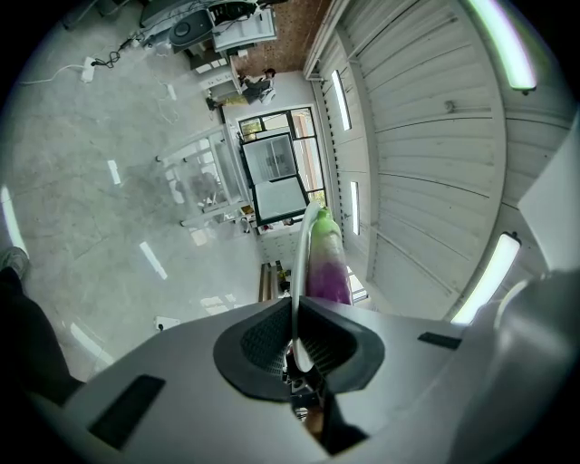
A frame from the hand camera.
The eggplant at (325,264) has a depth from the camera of 0.4 ft.
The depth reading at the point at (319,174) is 13.9 ft.
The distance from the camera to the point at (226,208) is 3.9 ft.
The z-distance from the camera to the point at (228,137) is 3.1 ft.
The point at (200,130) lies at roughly 5.7 ft from the camera.
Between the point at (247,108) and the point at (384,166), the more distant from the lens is the point at (247,108).
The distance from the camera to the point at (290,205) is 3.6 ft.
